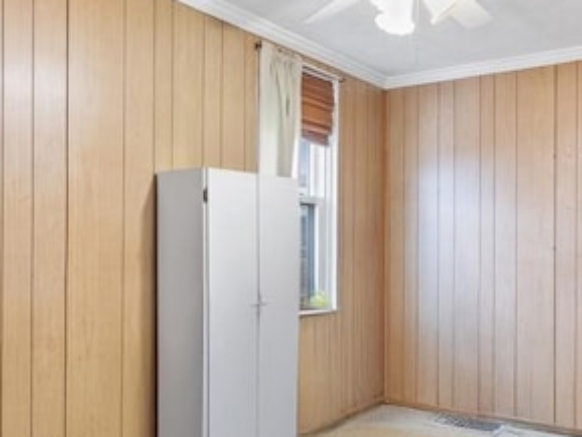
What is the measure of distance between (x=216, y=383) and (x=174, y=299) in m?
0.42

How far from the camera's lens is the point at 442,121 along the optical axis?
410 centimetres

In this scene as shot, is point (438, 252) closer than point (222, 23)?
No

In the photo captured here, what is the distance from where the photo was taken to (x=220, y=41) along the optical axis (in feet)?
10.5

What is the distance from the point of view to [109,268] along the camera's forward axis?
2689 millimetres

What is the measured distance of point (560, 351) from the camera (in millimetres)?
3500

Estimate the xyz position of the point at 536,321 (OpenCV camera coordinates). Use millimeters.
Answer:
(1585, 662, 3616)

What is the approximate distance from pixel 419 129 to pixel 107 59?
223cm

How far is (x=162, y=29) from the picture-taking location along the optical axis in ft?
9.63

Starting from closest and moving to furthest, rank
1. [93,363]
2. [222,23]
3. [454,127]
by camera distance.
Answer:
[93,363] → [222,23] → [454,127]

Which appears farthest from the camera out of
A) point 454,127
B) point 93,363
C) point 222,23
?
point 454,127

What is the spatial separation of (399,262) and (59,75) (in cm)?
256

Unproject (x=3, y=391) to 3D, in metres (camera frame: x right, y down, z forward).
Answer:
(-1.03, 0.64, 2.35)

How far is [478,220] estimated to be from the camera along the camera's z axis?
3.91m

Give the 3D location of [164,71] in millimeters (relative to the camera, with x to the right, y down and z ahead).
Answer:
(-560, -672, 2942)

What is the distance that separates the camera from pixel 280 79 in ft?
11.5

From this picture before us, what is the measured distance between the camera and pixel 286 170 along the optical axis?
11.5 ft

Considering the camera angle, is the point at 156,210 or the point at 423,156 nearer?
the point at 156,210

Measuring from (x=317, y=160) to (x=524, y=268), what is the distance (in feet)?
4.99

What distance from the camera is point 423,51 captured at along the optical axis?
146 inches

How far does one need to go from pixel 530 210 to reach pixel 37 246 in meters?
2.77

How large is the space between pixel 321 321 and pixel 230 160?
4.00 ft

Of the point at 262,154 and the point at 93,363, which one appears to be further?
the point at 262,154
